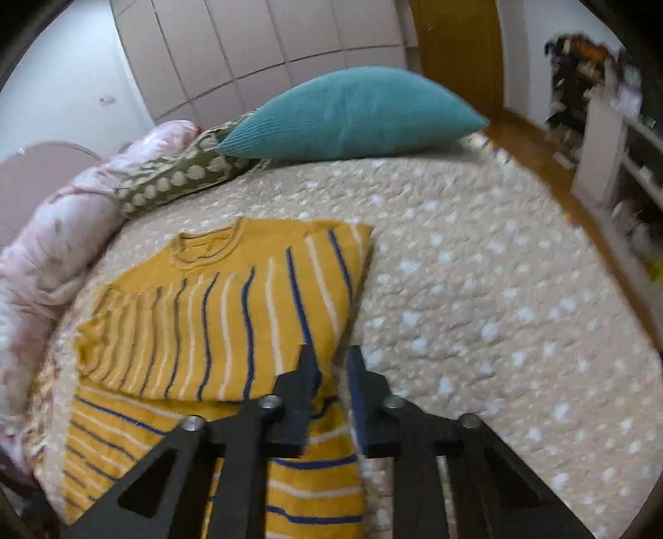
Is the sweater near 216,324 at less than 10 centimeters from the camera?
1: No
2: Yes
1
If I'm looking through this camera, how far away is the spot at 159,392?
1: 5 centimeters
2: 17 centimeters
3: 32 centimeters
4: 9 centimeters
2
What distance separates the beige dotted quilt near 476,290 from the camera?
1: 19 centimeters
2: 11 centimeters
1
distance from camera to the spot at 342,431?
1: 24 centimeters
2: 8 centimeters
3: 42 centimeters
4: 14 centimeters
4
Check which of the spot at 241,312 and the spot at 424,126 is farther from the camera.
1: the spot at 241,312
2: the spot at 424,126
2
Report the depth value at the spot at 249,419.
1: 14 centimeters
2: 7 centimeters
2
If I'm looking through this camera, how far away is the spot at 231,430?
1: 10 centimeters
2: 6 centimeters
2
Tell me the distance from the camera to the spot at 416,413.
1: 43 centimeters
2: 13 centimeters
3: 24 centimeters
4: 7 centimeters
4
